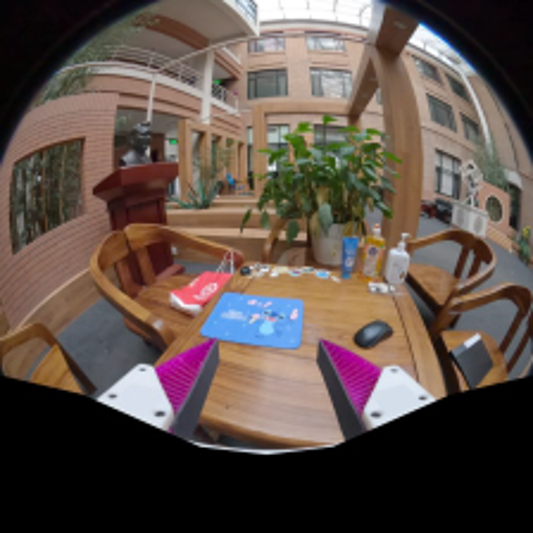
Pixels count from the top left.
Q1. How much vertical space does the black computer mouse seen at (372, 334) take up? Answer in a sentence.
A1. As it sits, the black computer mouse seen at (372, 334) is 3.5 centimetres tall.

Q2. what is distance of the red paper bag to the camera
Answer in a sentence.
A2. The red paper bag is at a depth of 87.6 centimetres.

